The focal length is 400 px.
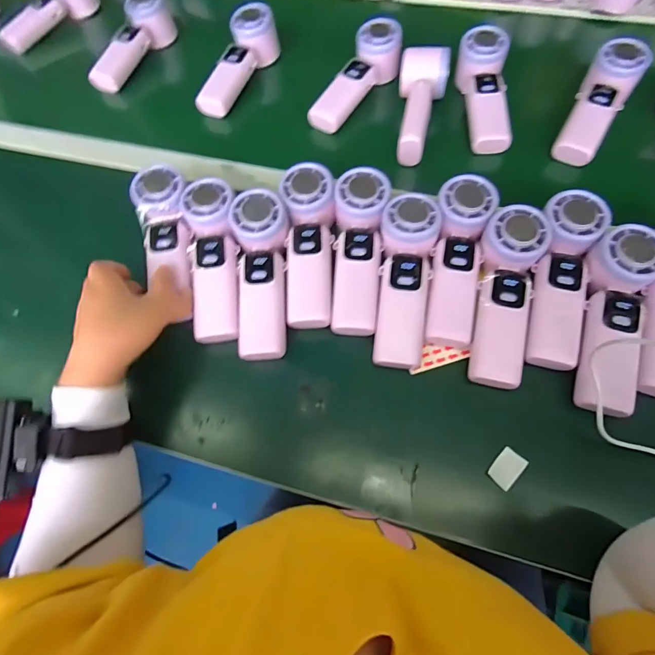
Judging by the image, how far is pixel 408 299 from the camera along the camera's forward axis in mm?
369

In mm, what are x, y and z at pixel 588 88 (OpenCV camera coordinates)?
(320, -293, 491)

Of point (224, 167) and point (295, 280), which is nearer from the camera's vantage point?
point (295, 280)

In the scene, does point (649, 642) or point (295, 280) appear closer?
point (649, 642)

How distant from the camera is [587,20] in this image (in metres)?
0.625

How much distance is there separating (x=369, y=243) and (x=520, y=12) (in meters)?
0.553

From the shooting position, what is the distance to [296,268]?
0.398 metres

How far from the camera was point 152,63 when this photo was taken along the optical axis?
62.5 cm

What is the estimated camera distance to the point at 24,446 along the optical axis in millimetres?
291

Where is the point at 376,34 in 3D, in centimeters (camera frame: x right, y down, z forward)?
(6.4, -37.9, 52.0)

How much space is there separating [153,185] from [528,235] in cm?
37.2

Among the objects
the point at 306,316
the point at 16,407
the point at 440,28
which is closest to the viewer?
the point at 16,407

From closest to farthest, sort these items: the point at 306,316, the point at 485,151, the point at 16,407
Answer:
the point at 16,407 < the point at 306,316 < the point at 485,151

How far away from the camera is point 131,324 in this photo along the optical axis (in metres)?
0.345

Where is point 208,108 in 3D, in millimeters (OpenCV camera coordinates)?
(-157, -290, 535)

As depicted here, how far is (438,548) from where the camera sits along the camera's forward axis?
267mm

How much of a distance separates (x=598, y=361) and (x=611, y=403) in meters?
0.038

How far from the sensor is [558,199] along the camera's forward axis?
0.378 metres

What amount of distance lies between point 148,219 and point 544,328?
40.1cm

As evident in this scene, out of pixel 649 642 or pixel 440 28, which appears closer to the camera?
pixel 649 642

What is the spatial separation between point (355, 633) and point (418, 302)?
0.254 m

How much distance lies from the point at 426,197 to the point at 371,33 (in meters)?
0.288

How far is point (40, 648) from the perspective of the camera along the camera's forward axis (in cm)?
17.6
